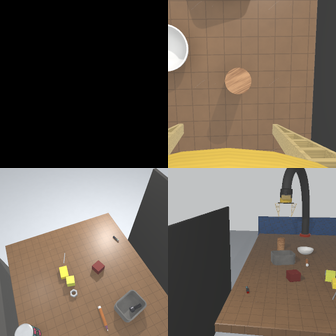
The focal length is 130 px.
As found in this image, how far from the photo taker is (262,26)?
0.32 metres

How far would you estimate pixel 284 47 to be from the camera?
32.8 cm

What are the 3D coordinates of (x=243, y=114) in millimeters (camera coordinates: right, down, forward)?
(-22, 73, 319)

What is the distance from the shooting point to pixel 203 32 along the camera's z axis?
29.2 cm

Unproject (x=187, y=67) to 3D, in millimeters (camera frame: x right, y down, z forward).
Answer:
(-148, -39, 289)

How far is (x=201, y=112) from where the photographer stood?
0.30 m

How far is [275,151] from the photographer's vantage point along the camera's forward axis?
0.34 meters

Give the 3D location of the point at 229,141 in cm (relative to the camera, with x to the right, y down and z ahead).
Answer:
(-5.6, 14.3, 31.7)

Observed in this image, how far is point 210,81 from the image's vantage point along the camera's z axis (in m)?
0.30

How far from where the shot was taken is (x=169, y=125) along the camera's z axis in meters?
0.29

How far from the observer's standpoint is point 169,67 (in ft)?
0.89

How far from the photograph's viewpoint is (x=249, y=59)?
1.032ft

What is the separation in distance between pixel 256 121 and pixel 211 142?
0.406ft
